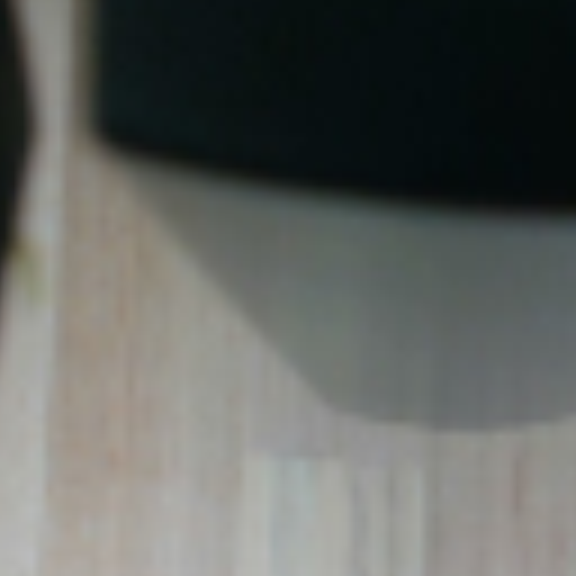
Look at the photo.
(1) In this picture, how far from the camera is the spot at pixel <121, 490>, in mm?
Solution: 202 millimeters
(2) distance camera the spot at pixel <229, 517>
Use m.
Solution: 0.200 meters
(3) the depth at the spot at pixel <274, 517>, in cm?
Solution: 19.9 centimeters
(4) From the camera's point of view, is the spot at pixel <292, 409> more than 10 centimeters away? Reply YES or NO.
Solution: YES
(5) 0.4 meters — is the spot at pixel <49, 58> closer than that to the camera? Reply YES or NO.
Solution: YES
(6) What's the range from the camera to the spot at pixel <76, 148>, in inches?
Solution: 8.0 inches
